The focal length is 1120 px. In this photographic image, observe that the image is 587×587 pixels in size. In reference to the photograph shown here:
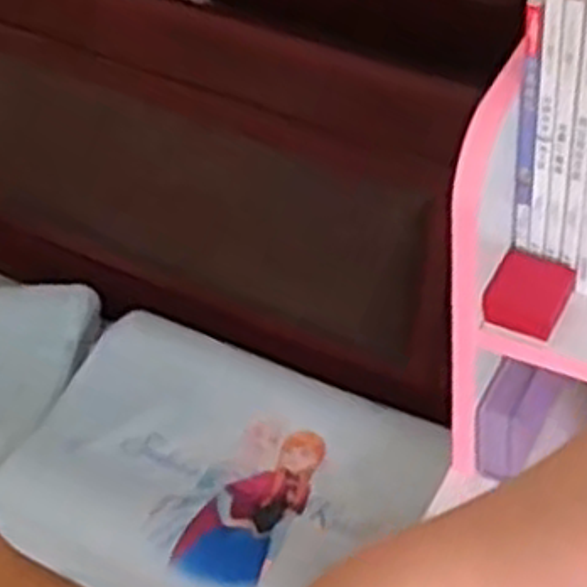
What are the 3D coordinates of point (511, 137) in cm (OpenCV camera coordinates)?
(14.9, -10.5, 76.1)

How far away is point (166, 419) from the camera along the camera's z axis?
3.737 ft

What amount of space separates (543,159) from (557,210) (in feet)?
0.141

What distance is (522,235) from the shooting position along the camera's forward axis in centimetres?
80.4

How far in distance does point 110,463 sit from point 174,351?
13.3 cm

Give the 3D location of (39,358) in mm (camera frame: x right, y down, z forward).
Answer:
(-279, 73, 1245)

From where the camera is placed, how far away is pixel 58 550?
1109mm

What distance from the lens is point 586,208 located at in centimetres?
76.6

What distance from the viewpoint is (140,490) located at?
3.573 feet

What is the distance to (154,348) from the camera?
1.188m

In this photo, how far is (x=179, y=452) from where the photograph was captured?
3.629 ft

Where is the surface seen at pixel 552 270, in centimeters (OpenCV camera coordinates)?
(18.9, -1.6, 80.9)

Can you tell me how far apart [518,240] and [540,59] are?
15.3cm

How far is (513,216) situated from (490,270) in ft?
0.139

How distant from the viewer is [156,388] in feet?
3.819

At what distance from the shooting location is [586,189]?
2.477 feet
